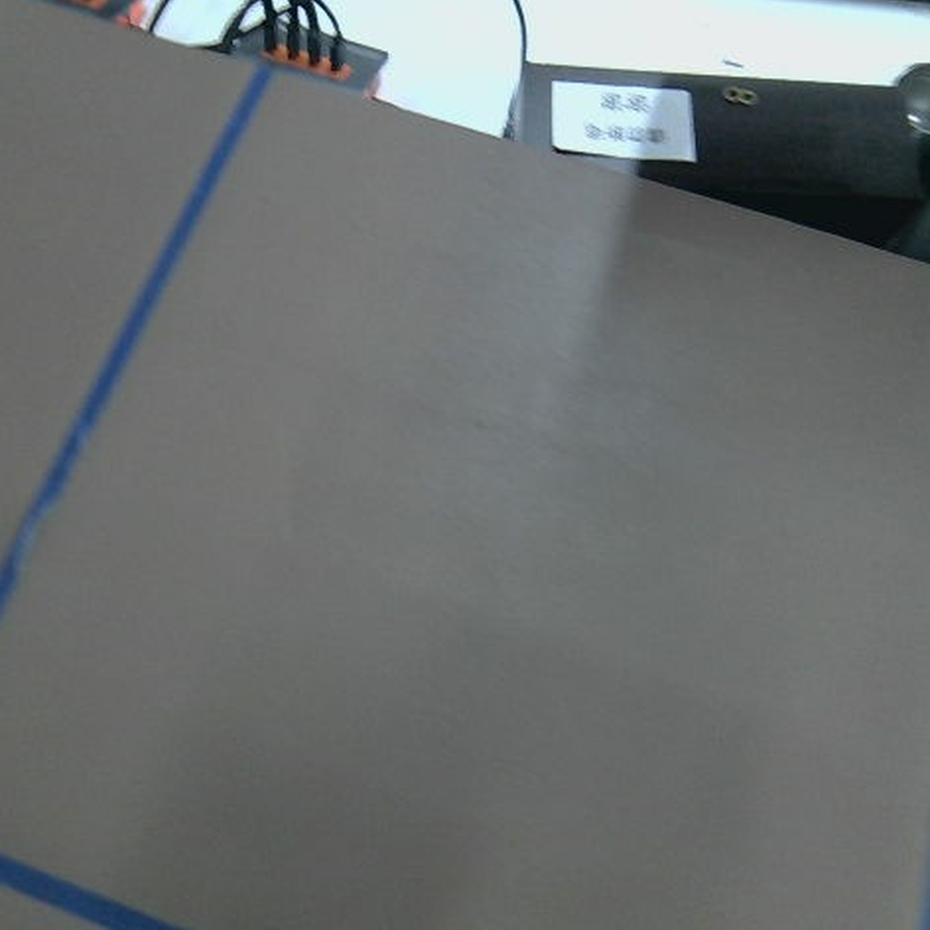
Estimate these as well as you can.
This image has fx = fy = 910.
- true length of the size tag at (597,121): 7.8 cm
